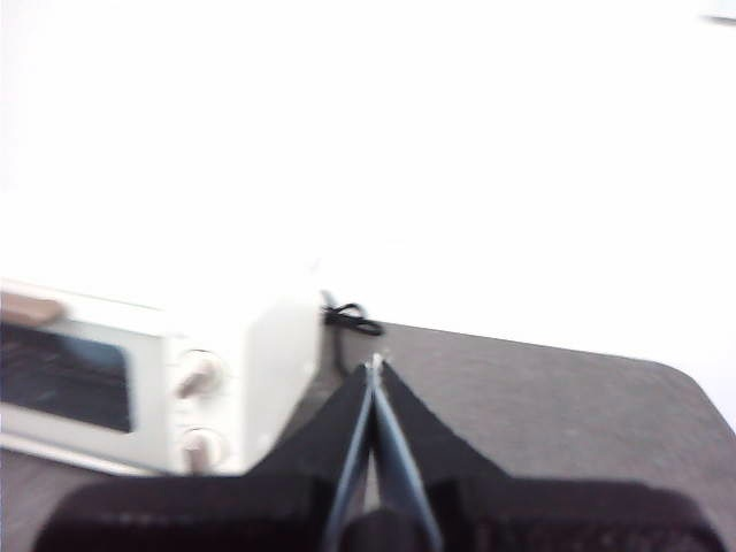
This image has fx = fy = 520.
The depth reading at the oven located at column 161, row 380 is 41 cm.
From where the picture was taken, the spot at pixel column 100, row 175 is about 81 cm away.
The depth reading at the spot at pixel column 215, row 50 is 72 cm.
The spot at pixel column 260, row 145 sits 75 cm from the camera.
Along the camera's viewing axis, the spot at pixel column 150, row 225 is 52 cm out.
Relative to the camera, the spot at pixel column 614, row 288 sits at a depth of 75 cm.
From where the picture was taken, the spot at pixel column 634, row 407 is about 67 cm away.
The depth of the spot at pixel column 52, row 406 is 46 cm.
